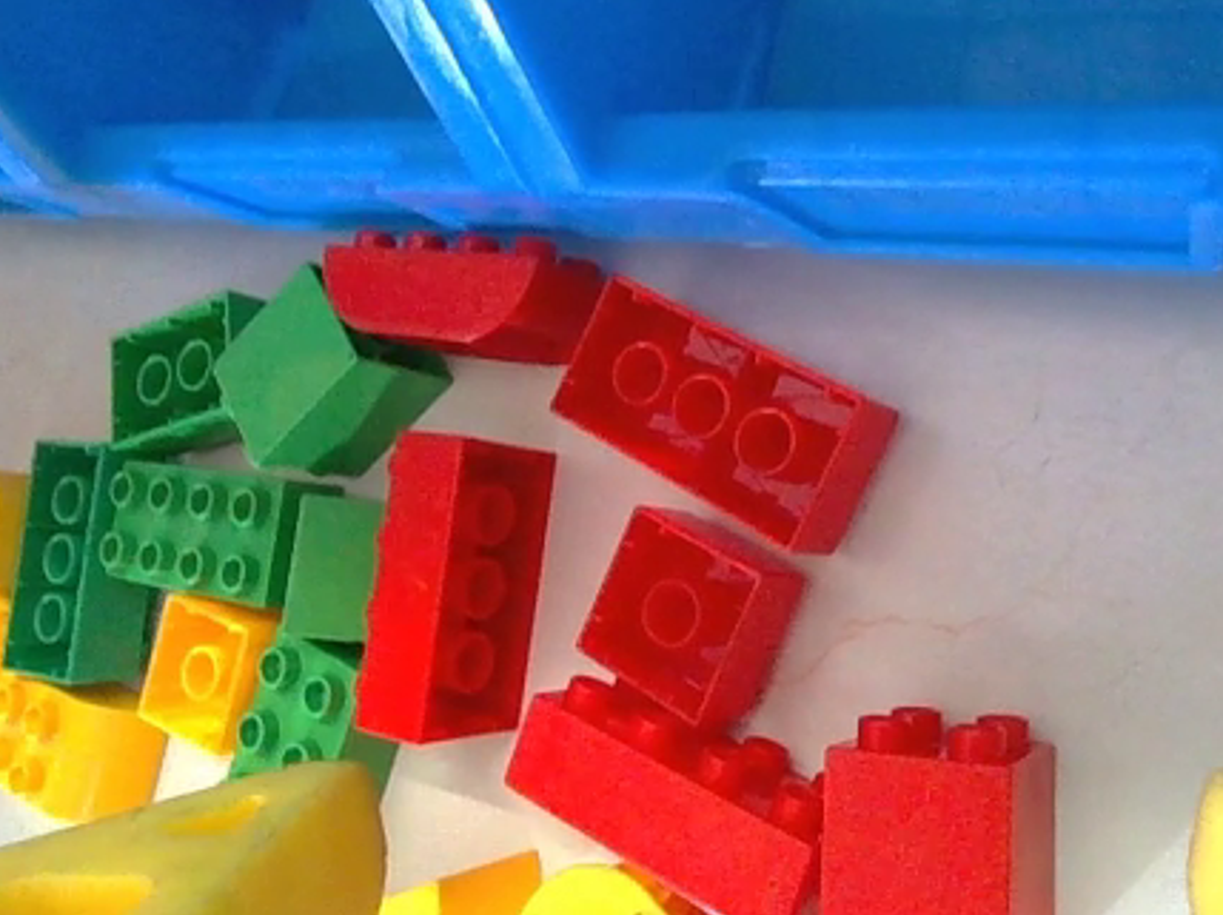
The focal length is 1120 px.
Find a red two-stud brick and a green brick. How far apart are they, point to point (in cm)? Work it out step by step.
Red two-stud brick: at (939, 825), depth ≈ 17.6 cm
Green brick: at (78, 631), depth ≈ 29.1 cm
Offset in the image plane ≈ 20.9 cm
Depth offset = 29.1 - 17.6 = 11.5 cm
Total distance = sqrt(offset in the image plane^2 + depth offset^2) = sqrt(20.9^2 + 11.5^2) = 23.9 cm
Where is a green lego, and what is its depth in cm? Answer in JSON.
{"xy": [317, 391], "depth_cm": 25.3}
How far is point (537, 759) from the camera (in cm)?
21.1
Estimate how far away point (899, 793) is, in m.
0.179
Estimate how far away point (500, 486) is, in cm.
24.4
